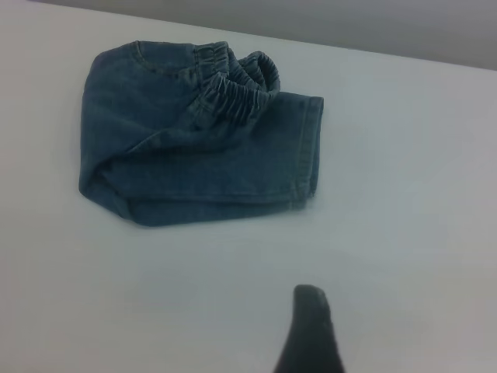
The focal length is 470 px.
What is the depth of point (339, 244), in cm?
53.0
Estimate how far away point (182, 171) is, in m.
0.545
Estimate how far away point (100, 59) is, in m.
0.648
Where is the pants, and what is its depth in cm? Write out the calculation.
Position in the image: (193, 155)
Edge pixels: (80, 133), (319, 135)
Span in the image = √((319 − 80)² + (135 − 133)²) = 239 px
True span ≈ 29.5 cm
Depth = focal length × true span ÷ span in the image = 470 × 29.5 ÷ 239 = 58.0 cm
